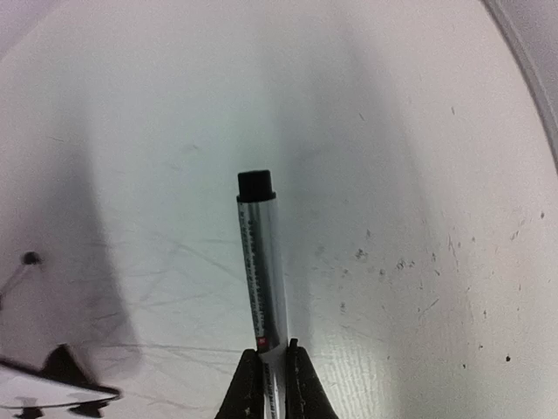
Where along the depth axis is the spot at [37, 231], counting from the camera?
24.4 cm
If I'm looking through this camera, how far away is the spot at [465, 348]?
15.1 cm
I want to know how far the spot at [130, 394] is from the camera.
20.5 cm
